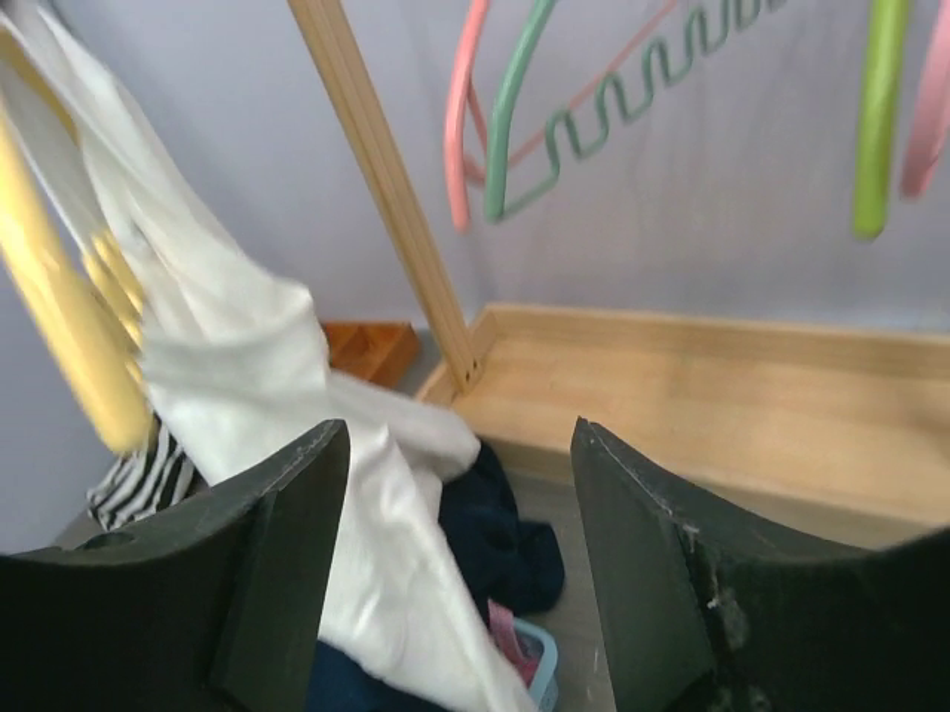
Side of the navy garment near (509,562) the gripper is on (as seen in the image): left
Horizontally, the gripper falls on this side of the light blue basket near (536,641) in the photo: left
